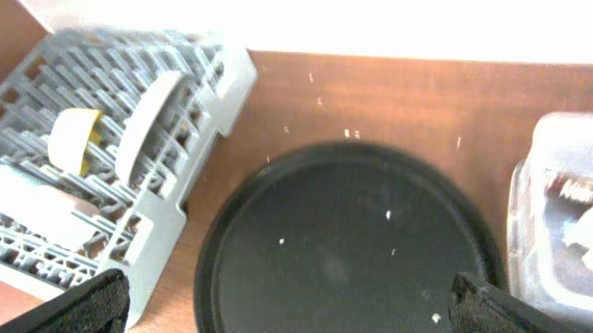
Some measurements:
Which of the surface at x=289, y=196 and the surface at x=52, y=105 is at the greater distance from the camera?
A: the surface at x=52, y=105
B: the surface at x=289, y=196
A
For this image, determine the depth of the surface at x=147, y=111.
A: 66.5 centimetres
B: 40.7 centimetres
B
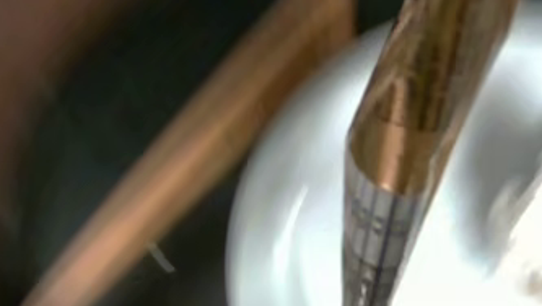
For this image, determine the depth of the surface at x=191, y=166.
A: 11.1 centimetres
B: 22.2 centimetres
B
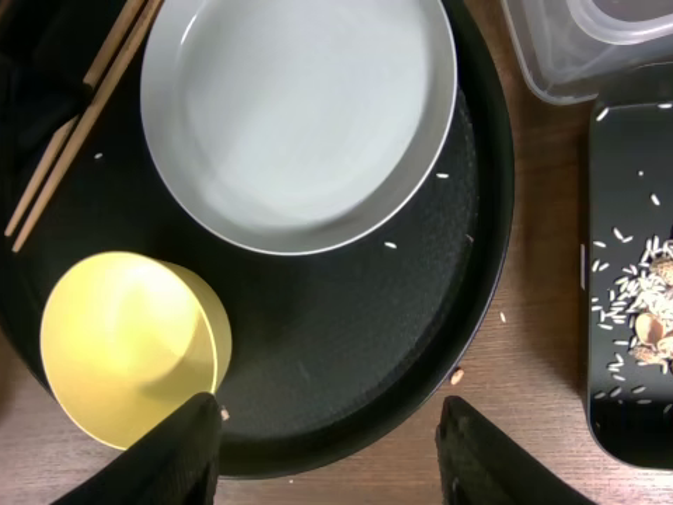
For this image, determine the depth of the surface at x=583, y=399.
A: 25.0 centimetres
B: 7.7 centimetres
C: 16.9 centimetres
D: 11.4 centimetres
A
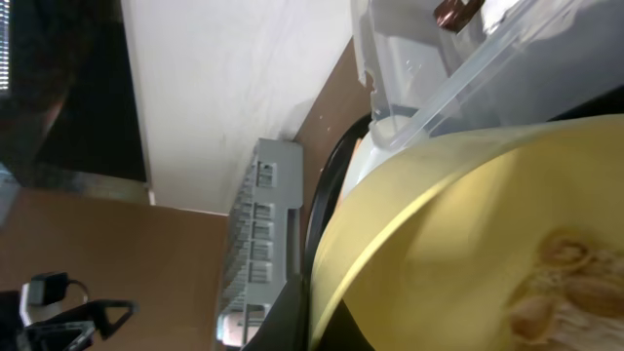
For this image, determine the depth of the surface at x=535, y=329.
A: 33.3 centimetres
B: 20.4 centimetres
C: 12.5 centimetres
C
